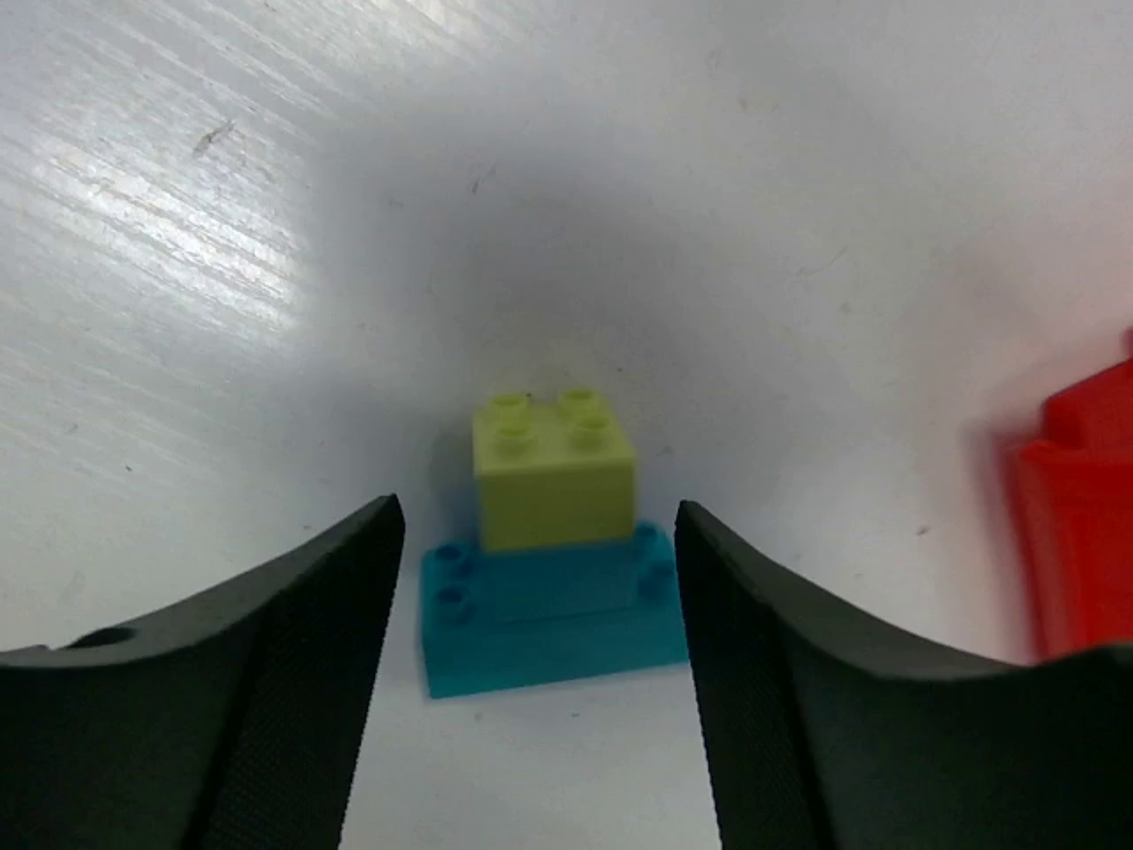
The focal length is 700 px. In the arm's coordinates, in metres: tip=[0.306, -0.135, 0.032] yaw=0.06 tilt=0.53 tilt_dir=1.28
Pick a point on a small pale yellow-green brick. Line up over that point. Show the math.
Small pale yellow-green brick: pixel (556, 464)
Where the gripper would land: (536, 511)
Offset right in the picture ≈ 0.002 m
Offset up in the picture ≈ 0.015 m
Picture right, in the arm's axes = (cos(yaw), sin(yaw)) = (cos(0.06), sin(0.06)) = (0.998, 0.060)
Picture up, in the arm's axes = (-sin(yaw), cos(yaw)) = (-0.060, 0.998)
Move = offset right · picture right + offset up · picture up = 0.002 · (0.998, 0.060) + 0.015 · (-0.060, 0.998) = (0.001, 0.015) m
Target = tip + move = (0.306, -0.135) + (0.001, 0.015) = (0.307, -0.120) m
Length of the move = √(0.001² + 0.015²) = 0.015 m
Lined up before the move (within 0.02 m)? 0.015 < 0.02, so yes
